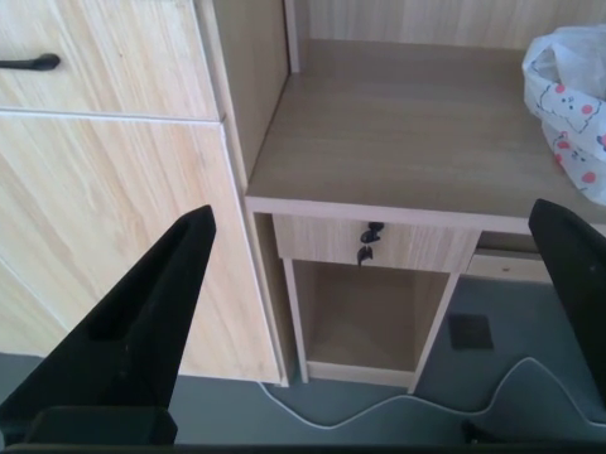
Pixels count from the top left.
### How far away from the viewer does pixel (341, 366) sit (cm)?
91.1

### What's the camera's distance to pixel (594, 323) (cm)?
9.4

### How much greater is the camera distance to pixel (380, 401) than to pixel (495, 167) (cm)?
41.1

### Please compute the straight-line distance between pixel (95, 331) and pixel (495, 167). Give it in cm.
54.5

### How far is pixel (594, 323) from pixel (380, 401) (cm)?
93.8

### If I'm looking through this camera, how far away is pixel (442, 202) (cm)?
49.1

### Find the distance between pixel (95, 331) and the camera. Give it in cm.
8.5

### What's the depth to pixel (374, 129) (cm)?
58.9

